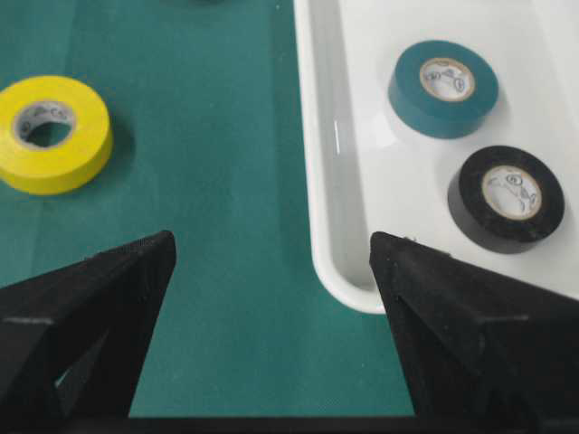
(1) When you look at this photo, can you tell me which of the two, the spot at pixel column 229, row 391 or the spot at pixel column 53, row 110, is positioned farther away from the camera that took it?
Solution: the spot at pixel column 53, row 110
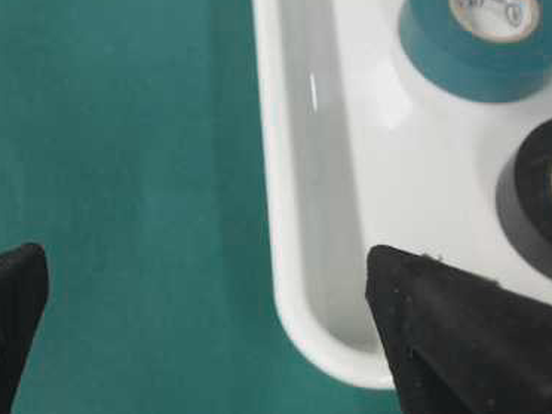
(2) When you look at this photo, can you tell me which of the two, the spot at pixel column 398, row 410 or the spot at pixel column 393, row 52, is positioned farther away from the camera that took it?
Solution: the spot at pixel column 393, row 52
